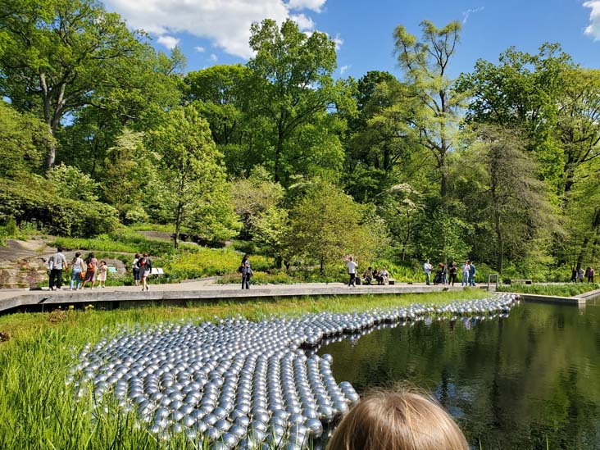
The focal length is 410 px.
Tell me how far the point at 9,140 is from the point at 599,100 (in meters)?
41.5

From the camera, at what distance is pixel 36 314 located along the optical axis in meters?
10.9

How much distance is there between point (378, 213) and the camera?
30672 millimetres

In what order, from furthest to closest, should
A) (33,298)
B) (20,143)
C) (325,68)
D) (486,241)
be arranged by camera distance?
(325,68), (486,241), (20,143), (33,298)

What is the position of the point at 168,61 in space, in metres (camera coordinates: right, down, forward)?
(-14.52, -18.01, 44.75)

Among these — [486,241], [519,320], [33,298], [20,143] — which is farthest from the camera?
[486,241]

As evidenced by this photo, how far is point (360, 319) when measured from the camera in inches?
483

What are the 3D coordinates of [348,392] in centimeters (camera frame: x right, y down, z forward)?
(74, 254, 616)

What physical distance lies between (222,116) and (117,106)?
1187cm

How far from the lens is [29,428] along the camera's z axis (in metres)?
3.08

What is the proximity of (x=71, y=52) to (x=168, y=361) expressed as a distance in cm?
2852

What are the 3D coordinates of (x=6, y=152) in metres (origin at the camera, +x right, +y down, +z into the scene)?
(-16.26, -4.05, 22.50)

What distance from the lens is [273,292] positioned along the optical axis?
1486 centimetres

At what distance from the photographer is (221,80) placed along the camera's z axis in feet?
145

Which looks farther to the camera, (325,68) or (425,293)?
(325,68)

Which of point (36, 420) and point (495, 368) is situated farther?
point (495, 368)

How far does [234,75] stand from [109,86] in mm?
16066

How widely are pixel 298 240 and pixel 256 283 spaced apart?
377 centimetres

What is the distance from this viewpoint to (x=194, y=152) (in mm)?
24141

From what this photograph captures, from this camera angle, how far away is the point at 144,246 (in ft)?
69.3

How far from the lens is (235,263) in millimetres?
21609

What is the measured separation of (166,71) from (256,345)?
143 ft

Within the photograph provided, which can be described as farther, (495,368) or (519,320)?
(519,320)
